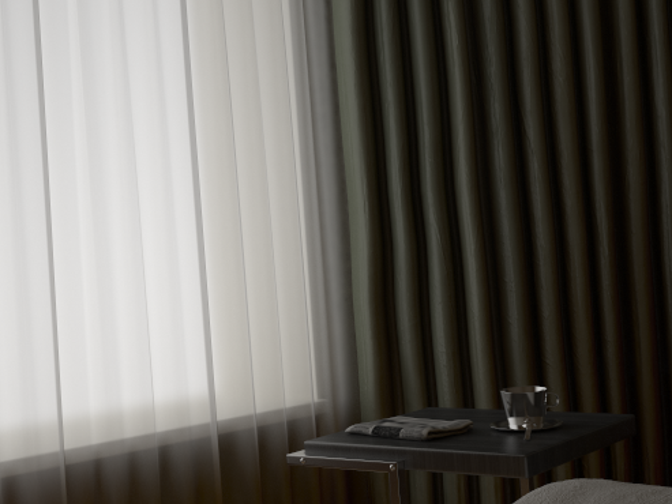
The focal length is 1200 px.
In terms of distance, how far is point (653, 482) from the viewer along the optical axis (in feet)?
11.5

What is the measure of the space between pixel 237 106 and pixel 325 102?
32 cm

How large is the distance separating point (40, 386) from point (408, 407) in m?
1.15

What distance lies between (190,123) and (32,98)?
0.47 meters

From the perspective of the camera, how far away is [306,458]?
2.51 metres

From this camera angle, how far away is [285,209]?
11.0 ft

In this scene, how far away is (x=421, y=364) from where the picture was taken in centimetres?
345

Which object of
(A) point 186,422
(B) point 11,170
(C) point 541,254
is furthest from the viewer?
(C) point 541,254

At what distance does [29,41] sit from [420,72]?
1.15 m

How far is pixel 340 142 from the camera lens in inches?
139

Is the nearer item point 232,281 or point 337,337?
point 232,281

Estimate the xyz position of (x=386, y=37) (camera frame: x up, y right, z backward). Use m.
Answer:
(0.61, 0.14, -3.42)

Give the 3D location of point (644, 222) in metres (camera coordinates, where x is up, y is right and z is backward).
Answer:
(0.08, 0.87, -3.49)

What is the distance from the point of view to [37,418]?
2752 mm

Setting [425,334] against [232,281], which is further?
[425,334]

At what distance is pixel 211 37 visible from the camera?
10.5 ft

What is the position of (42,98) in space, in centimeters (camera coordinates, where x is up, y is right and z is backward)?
(36, -70, -281)

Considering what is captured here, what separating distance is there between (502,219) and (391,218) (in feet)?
1.01

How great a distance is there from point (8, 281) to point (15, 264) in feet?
0.16

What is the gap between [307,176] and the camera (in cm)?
345

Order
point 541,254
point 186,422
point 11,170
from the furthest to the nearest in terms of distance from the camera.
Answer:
point 541,254
point 186,422
point 11,170

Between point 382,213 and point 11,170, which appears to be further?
point 382,213

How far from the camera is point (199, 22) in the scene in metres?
3.19
